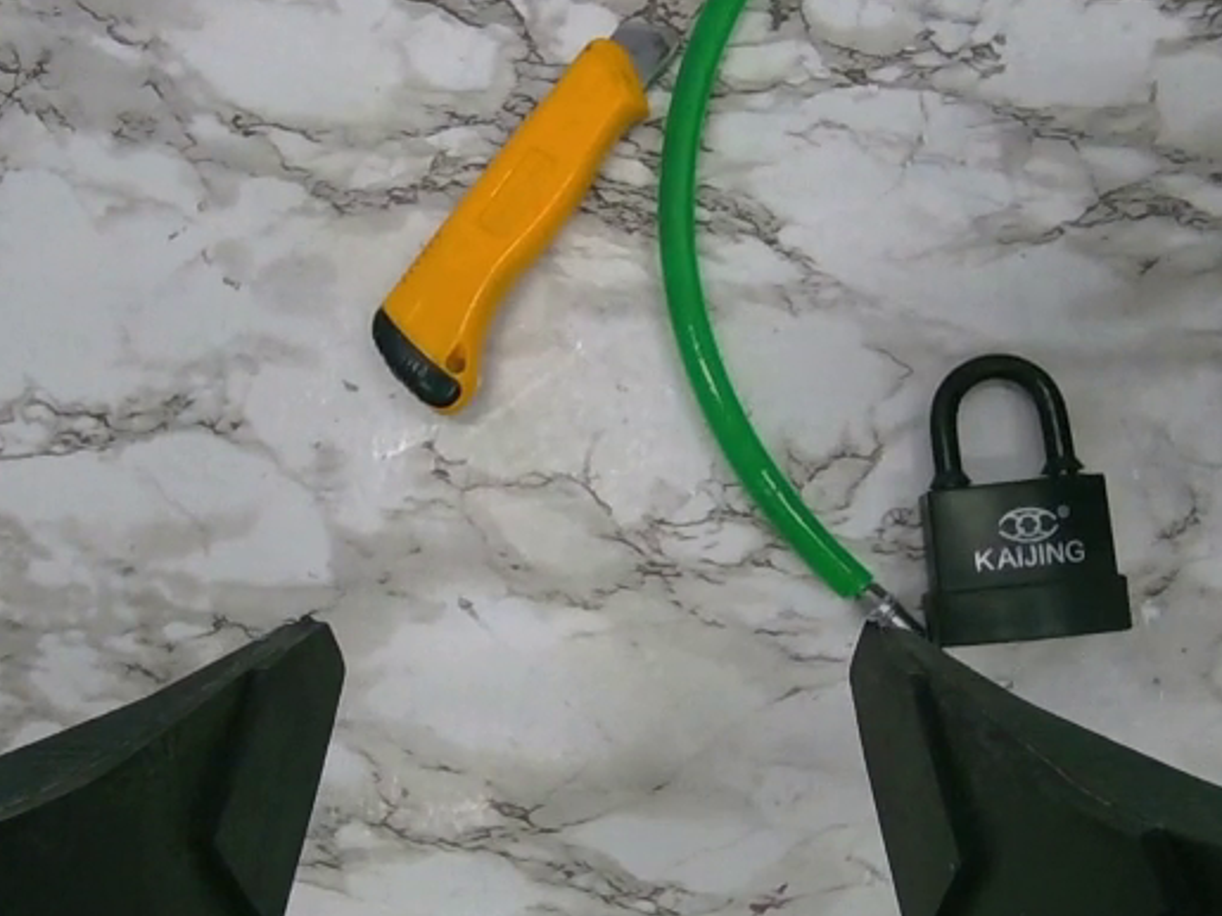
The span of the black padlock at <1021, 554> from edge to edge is 5 cm.
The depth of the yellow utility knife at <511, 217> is 29 cm.
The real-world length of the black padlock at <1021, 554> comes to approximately 9 cm.
